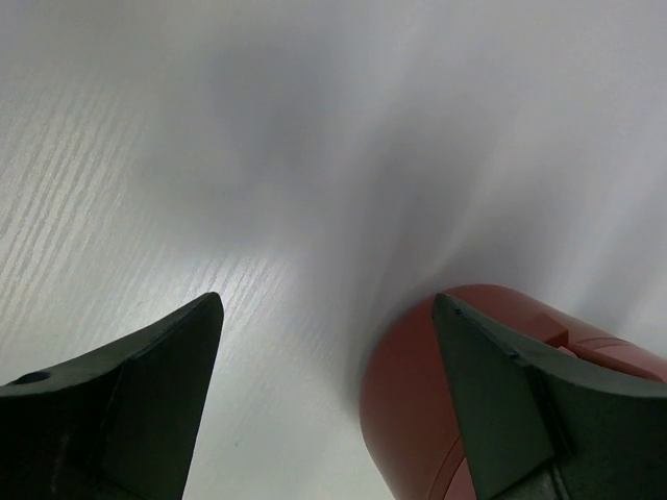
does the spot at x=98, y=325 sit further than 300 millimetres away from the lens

No.

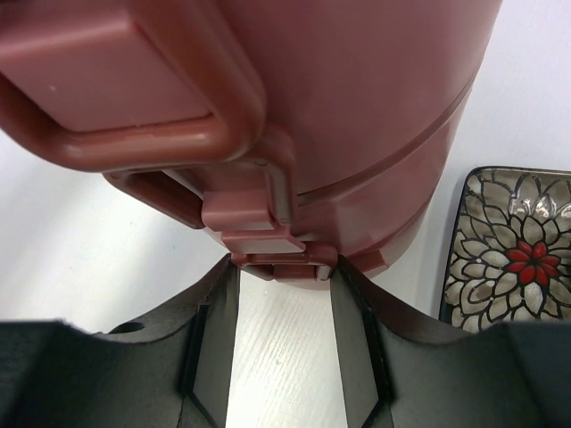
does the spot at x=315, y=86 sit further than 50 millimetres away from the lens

Yes.

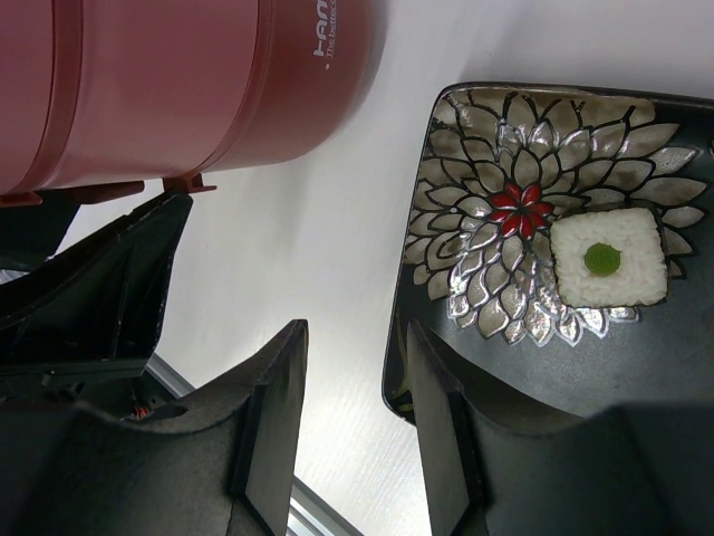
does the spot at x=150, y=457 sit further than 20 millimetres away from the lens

Yes.

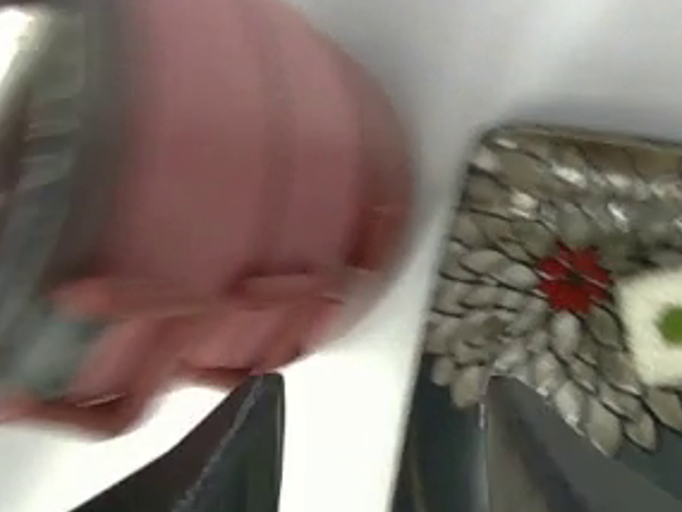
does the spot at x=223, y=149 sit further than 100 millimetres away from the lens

Yes.

